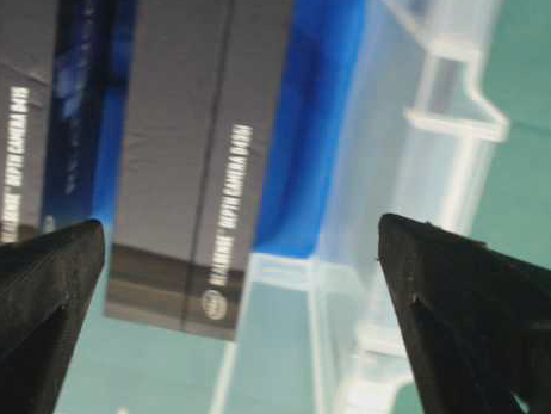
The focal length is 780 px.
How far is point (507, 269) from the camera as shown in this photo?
11.5cm

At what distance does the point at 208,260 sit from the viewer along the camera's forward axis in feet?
0.93

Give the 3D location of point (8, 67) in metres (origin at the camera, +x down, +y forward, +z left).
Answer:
(-0.048, 0.264, 0.092)

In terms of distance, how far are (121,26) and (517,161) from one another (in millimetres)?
199

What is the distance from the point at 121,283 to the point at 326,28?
14.1 centimetres

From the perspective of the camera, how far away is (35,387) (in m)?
0.13

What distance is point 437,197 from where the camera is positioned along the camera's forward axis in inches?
8.72

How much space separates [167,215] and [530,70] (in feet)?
0.63

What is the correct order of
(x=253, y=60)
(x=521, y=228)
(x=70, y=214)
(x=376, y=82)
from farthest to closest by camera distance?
(x=521, y=228), (x=70, y=214), (x=376, y=82), (x=253, y=60)

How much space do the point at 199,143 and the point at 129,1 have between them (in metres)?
0.10

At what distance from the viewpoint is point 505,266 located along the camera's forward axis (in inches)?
4.58

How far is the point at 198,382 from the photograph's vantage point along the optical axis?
0.930 ft

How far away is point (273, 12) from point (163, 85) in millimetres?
45

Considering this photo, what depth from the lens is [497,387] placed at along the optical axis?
0.402 feet

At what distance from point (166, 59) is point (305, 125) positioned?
0.344 ft

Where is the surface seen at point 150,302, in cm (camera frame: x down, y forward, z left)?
(3.6, 29.0, 4.7)

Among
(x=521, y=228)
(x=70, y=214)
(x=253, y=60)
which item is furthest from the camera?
(x=521, y=228)

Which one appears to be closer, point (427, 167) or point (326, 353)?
point (427, 167)

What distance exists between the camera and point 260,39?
25.8 centimetres

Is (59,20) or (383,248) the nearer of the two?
(383,248)

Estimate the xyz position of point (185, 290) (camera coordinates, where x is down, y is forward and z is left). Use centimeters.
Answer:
(3.1, 28.7, 3.3)

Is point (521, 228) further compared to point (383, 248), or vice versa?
point (521, 228)

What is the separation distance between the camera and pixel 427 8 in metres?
0.22
